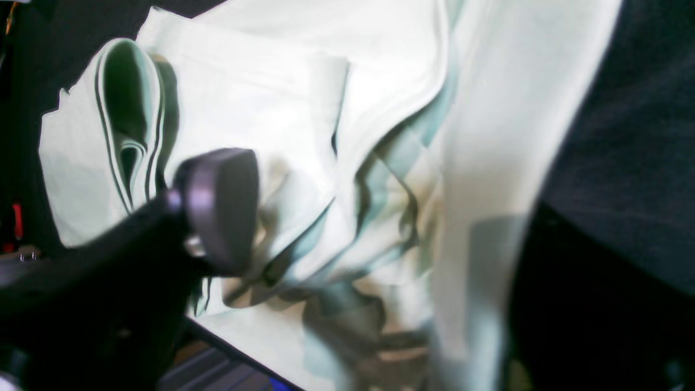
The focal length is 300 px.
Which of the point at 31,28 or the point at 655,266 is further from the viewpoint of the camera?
the point at 31,28

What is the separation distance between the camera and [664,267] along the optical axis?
0.08 m

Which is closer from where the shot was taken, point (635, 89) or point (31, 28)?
point (635, 89)

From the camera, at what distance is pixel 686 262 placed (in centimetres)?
7.4

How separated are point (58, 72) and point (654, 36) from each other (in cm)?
40.5

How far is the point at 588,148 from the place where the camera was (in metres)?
0.08

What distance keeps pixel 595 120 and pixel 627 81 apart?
12 millimetres

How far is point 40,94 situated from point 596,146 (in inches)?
17.95

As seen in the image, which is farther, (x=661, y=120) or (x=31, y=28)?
(x=31, y=28)

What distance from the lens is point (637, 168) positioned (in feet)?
0.25

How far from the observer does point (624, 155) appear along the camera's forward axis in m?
0.08

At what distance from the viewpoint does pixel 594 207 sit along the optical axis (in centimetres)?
8.2

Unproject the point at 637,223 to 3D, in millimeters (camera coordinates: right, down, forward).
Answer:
(77, 7, 78)

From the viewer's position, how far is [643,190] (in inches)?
3.03

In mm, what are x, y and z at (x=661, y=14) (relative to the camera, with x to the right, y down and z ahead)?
(77, -45, 71)

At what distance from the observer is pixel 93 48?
0.23 metres

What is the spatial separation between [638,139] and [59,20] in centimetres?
40.2

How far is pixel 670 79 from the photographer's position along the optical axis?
72 millimetres

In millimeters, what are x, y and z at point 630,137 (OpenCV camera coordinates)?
(74, -15, 77)
